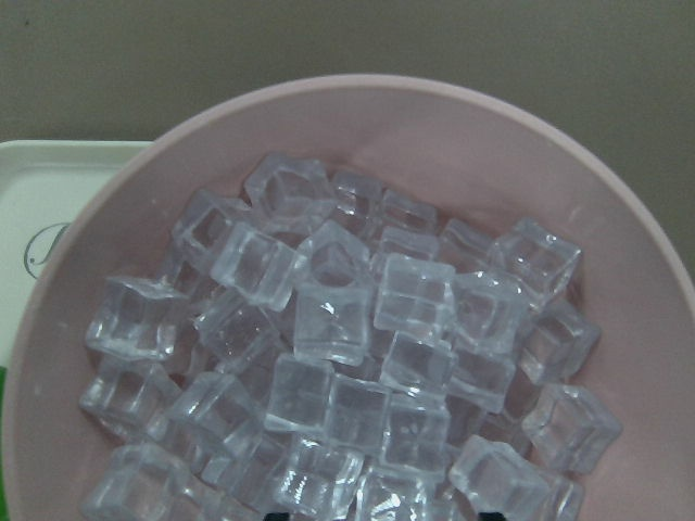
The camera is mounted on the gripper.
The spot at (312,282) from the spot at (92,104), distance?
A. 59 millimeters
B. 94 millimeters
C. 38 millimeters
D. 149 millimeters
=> D
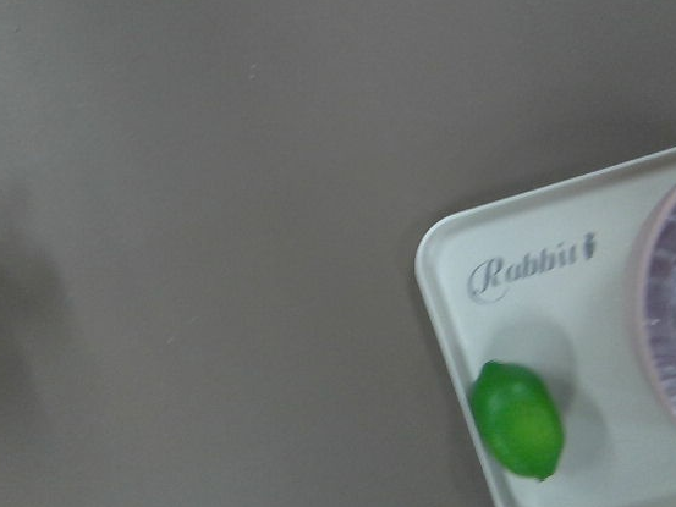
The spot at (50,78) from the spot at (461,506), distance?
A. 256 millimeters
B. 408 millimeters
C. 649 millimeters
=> B
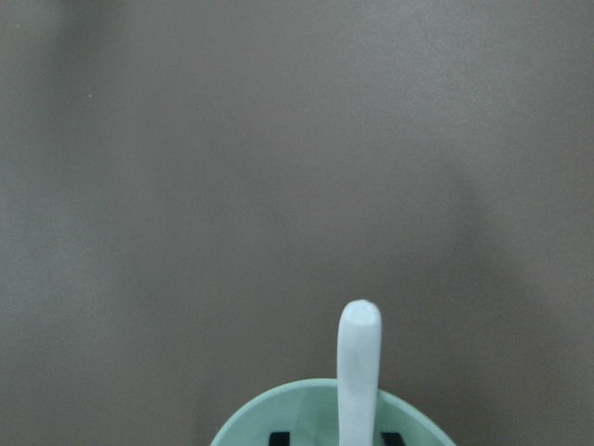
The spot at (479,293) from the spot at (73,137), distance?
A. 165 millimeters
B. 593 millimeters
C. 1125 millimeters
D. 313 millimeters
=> D
